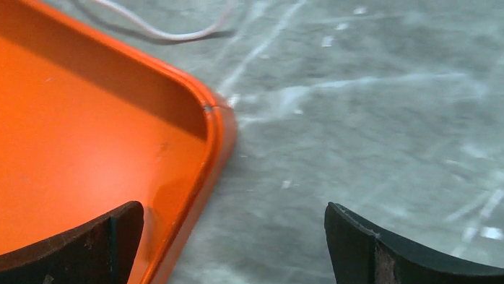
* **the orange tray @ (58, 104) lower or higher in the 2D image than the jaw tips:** higher
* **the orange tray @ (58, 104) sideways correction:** 8.9 centimetres left
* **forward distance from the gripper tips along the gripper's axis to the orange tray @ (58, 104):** 4.5 centimetres
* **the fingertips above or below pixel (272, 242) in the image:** above
